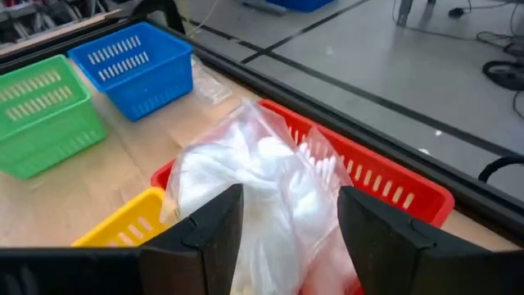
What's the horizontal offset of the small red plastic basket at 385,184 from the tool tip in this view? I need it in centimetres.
My estimate is 6.9cm to the right.
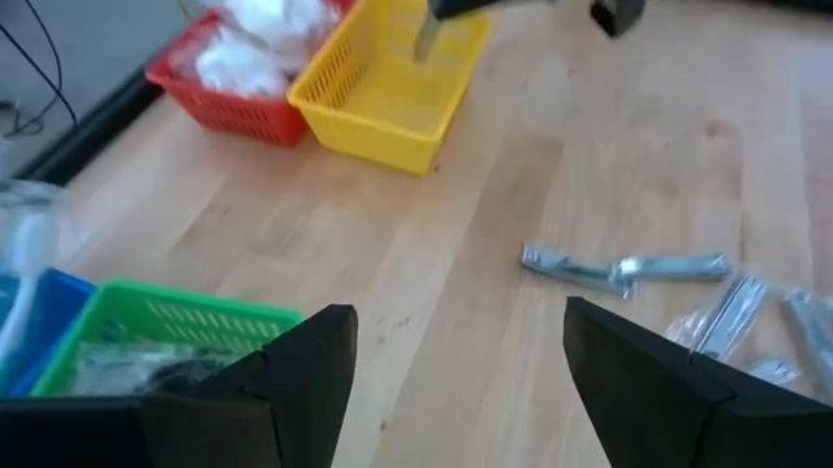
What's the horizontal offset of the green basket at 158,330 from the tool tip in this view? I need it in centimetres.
My estimate is 15.9cm to the left.
